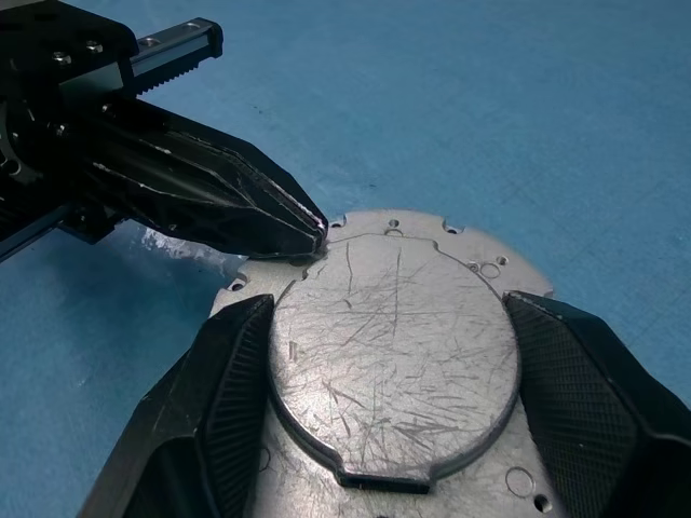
From the camera, how far is the spot at pixel <349, 350>?
1. 4.4 cm
2. 9.2 cm
2. 9.2 cm
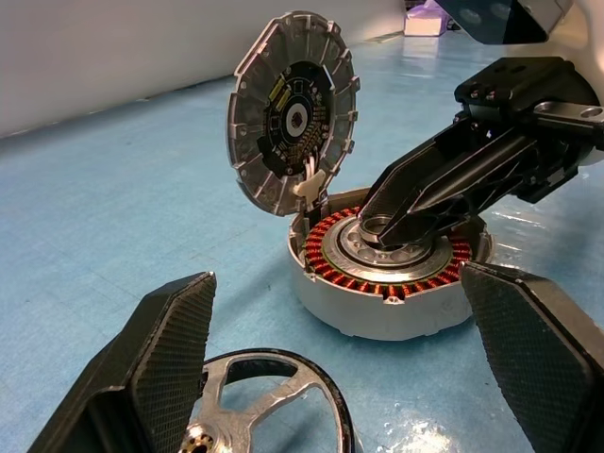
From the camera, how far is the spot at pixel <398, 328>?
1. 20.1 cm
2. 9.4 cm
3. 6.4 cm
4. 13.7 cm
4. 13.7 cm
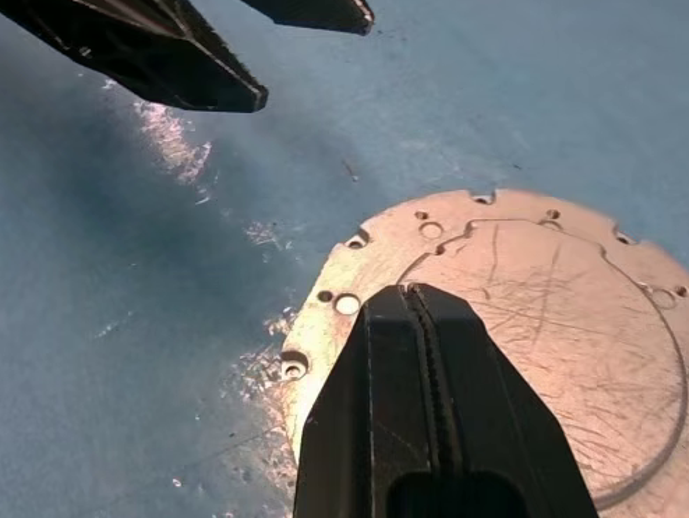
From the camera, how far is the spot at pixel <198, 483>?
1. 20.8 cm
2. 44.3 cm
3. 14.3 cm
4. 30.4 cm
3. 14.3 cm
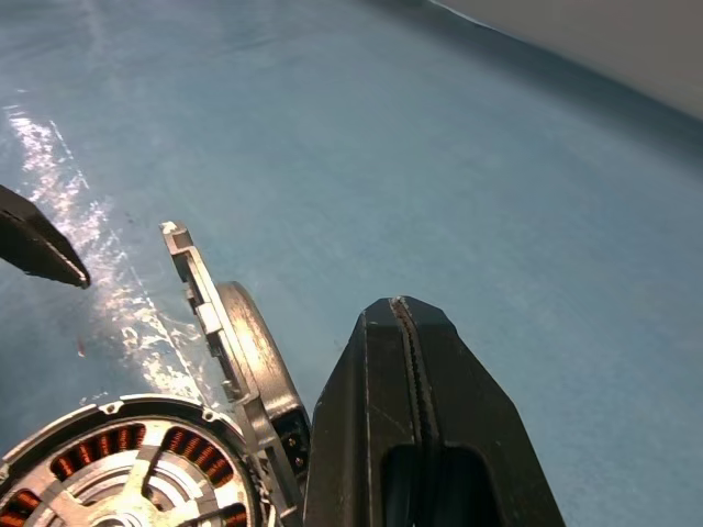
From the camera, how far is the spot at pixel <225, 209>?
1. 20.5 cm
2. 29.4 cm
2. 29.4 cm
